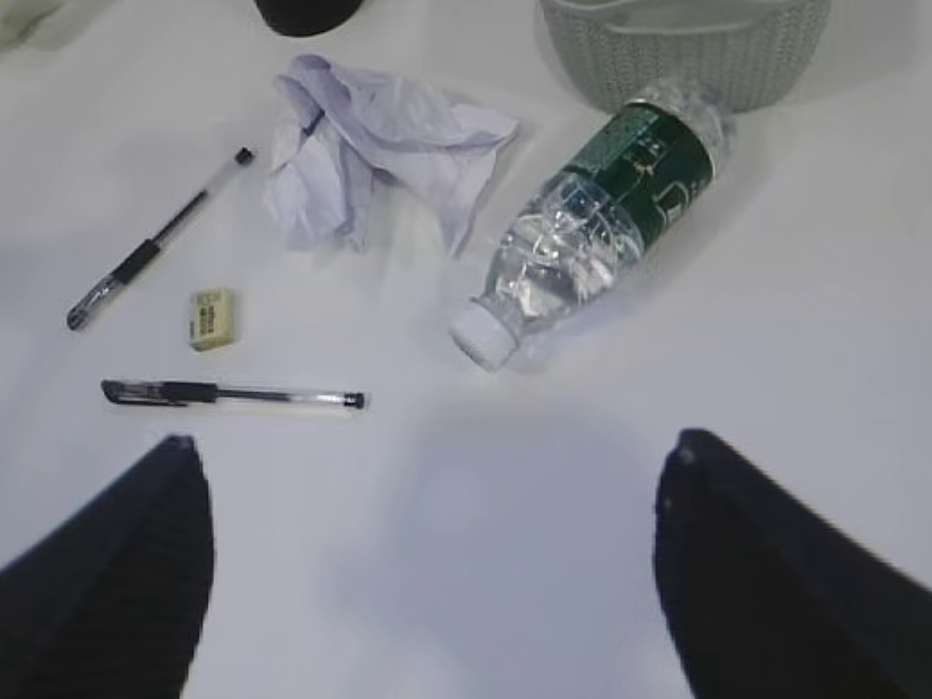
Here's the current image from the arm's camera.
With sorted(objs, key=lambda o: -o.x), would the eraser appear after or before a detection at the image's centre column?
after

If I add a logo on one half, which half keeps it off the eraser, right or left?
right

